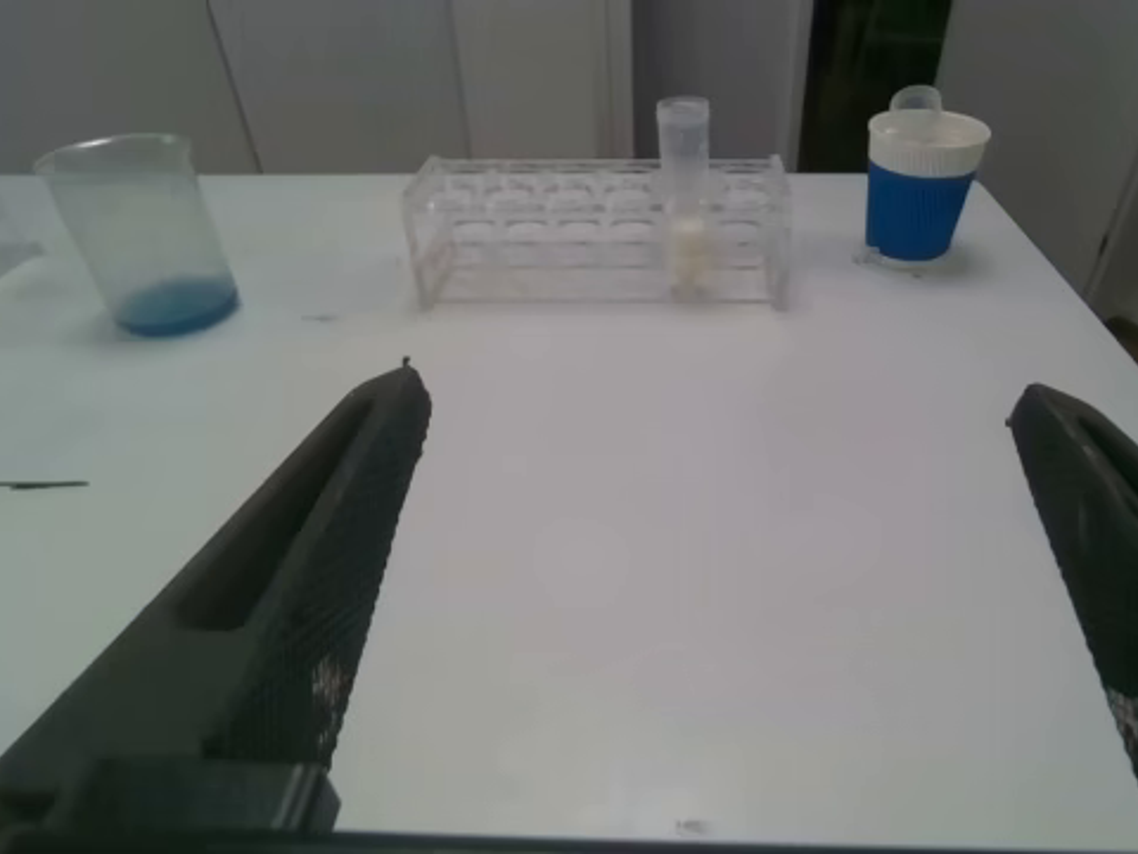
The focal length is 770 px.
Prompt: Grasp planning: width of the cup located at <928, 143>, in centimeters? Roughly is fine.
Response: Roughly 7cm.

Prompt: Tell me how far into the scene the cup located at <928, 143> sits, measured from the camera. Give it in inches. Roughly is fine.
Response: Approximately 20in.

